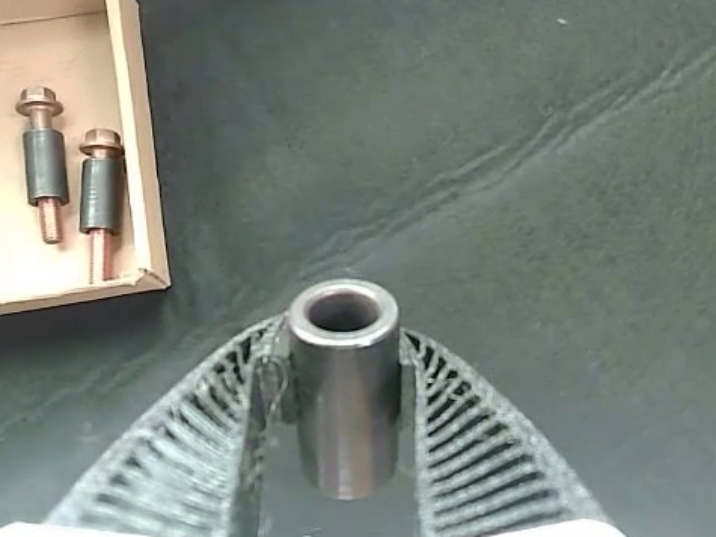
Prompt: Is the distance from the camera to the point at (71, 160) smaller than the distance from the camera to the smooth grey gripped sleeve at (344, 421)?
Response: no

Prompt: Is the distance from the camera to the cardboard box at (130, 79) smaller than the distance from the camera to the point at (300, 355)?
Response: no

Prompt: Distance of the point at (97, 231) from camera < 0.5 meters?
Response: yes

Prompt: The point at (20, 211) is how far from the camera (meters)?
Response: roughly 0.326 meters

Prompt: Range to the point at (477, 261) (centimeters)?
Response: roughly 33.2 centimeters

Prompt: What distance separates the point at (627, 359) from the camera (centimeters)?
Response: roughly 32.4 centimeters

